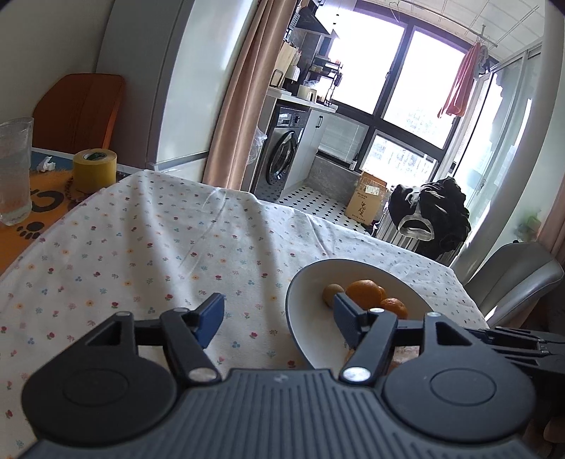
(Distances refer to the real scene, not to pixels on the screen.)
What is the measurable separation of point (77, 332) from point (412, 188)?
139.8 cm

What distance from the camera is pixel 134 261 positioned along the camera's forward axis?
25.8cm

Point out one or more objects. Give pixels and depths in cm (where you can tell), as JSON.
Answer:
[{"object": "large orange", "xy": [364, 293], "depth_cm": 28.3}, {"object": "plate", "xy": [307, 293], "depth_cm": 27.9}, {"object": "grey chair", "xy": [519, 272]}]

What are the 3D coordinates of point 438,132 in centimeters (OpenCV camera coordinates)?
(162.2, -105.2, 217.7)

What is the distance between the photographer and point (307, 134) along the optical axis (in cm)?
219.2

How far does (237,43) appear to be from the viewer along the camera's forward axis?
0.869 m

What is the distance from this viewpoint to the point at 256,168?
1642 millimetres

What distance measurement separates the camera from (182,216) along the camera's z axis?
36.3 centimetres

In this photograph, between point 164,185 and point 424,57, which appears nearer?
point 164,185

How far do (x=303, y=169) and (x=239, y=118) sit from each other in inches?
61.38

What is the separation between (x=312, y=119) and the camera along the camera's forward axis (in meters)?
2.100

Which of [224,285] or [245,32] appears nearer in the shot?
[224,285]

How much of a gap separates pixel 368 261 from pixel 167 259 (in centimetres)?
31.6

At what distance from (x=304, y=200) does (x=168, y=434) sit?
252.9 cm

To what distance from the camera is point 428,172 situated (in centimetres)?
242.0

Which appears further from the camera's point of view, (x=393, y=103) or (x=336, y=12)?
(x=393, y=103)

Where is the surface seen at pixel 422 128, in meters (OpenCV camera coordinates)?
(1.474, -1.096, 2.253)

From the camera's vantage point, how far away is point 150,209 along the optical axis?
339mm
